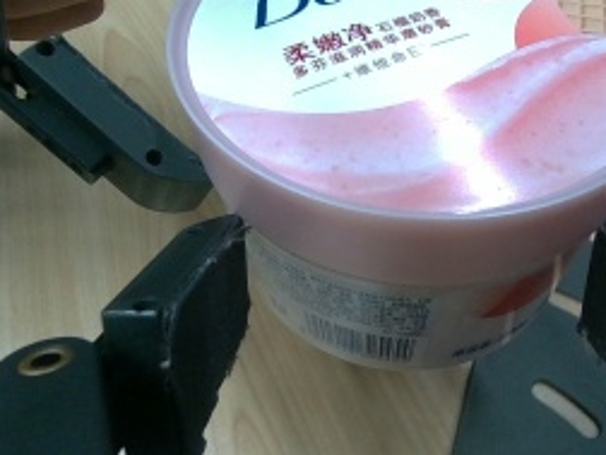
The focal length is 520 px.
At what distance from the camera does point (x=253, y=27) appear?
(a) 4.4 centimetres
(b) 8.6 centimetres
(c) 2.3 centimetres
(b) 8.6 centimetres
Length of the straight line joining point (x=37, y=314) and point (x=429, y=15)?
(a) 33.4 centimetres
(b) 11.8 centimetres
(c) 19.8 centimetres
(c) 19.8 centimetres
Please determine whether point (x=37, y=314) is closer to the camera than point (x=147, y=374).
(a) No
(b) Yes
(a) No
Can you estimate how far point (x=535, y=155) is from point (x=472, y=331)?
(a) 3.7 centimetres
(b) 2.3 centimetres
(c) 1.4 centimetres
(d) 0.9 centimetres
(a) 3.7 centimetres
